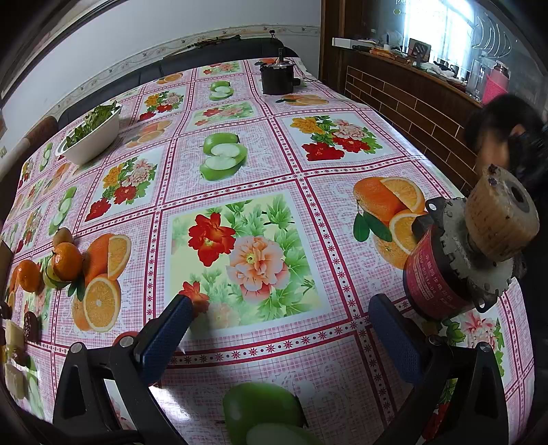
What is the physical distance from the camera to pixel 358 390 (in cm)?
8.3

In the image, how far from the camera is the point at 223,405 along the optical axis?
8.1cm

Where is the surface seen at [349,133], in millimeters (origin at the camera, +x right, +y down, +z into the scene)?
(81, -117, 213)

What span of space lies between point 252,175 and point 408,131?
0.803 m

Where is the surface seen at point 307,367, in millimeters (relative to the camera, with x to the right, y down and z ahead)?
(15, 68, 93)

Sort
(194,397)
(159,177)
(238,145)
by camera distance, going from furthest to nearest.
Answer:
(238,145) → (159,177) → (194,397)

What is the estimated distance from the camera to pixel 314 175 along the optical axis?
0.174m

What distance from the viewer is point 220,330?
107 millimetres

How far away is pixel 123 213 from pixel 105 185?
3.21 inches

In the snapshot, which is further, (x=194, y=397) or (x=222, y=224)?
(x=222, y=224)

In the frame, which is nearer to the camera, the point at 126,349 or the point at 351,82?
the point at 126,349

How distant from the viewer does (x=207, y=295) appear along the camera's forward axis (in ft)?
0.389

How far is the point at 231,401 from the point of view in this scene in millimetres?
82

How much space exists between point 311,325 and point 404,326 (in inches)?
2.03

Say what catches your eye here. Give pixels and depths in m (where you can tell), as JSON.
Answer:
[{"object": "black pot", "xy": [277, 77], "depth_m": 0.290}, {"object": "pale roll", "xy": [502, 217]}, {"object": "person", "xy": [503, 137]}]

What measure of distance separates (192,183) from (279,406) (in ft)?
0.598

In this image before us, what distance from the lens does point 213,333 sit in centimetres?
10.5

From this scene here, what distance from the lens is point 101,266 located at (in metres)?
0.128
